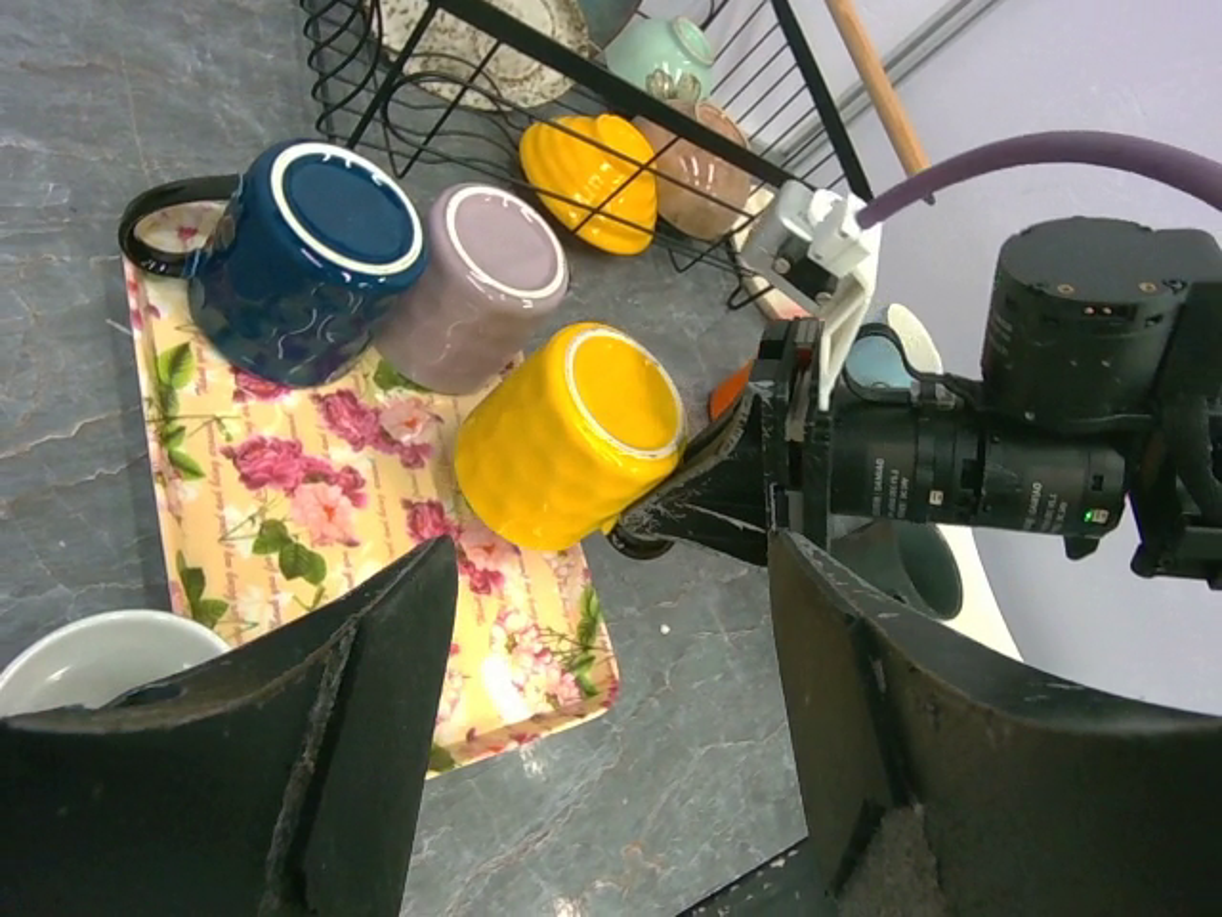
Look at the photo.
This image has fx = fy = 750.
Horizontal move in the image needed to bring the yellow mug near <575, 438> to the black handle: left.
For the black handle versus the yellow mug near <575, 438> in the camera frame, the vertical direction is up.
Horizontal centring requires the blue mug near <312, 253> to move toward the right.
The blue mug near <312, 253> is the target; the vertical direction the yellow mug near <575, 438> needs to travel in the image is up.
